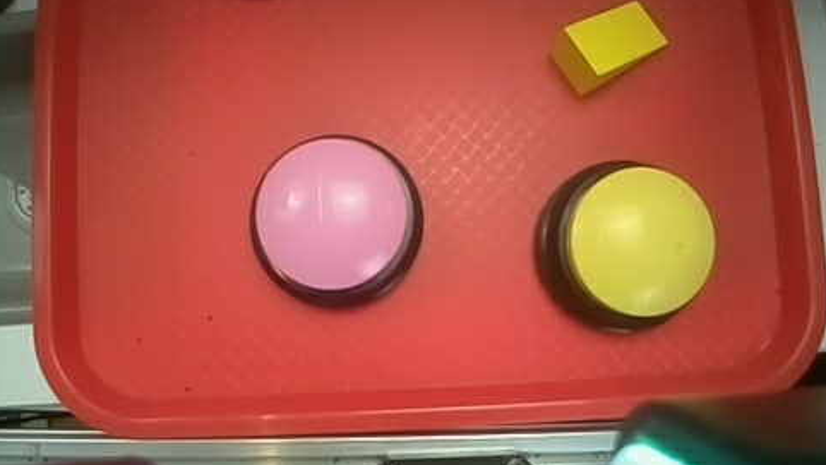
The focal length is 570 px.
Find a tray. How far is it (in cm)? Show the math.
Location: (432, 388)
Edges: (35, 158), (811, 142)
Span in the image = sqrt((811 - 35)**2 + (158 - 142)**2) = 776 px
Actual span ~ 43.2 cm
Depth = focal length * actual span / span in the image = 570 * 43.2 / 776 = 31.7 cm
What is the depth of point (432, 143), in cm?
31.8
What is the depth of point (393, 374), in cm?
31.3
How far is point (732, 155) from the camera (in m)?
0.313
